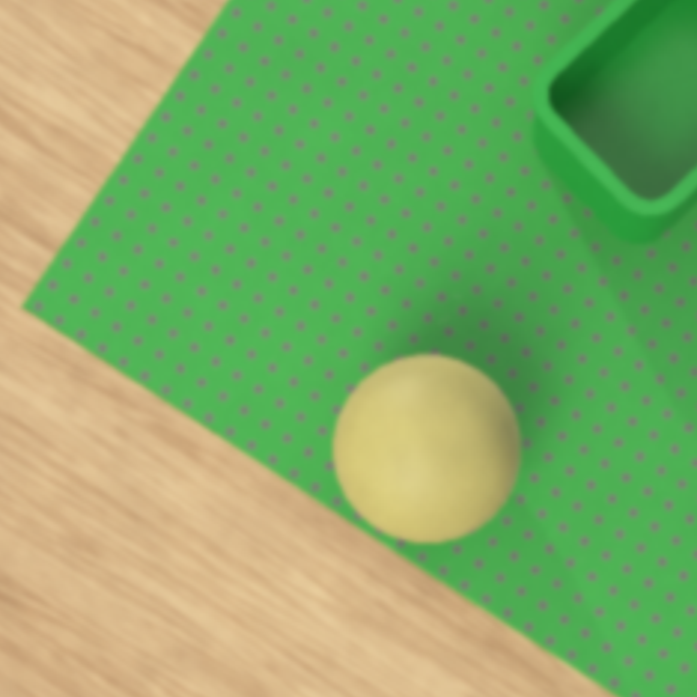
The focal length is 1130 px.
Does the ball at (427, 448) fall at a range of less than 6.9 inches from the camera? Return a boolean. -> false
Can you measure point (668, 686) to the tray at (680, 78) (inches)? -> 10.4 inches
the depth at the tray at (680, 78) (inches)? -> 19.6 inches
Let me know the depth of point (588, 308). Give it in inches. -> 19.3 inches
Along the viewing direction, how far away is point (171, 376) (inches)? -> 20.1 inches
Measure the straight-line distance from point (627, 96) to the ball at (427, 448). Give it in inches. -> 7.6 inches
Guess how far point (609, 64) is from the lens. Give it in inches. -> 19.8 inches
So how far away from us is point (412, 93) in this picture (inches)? -> 20.4 inches
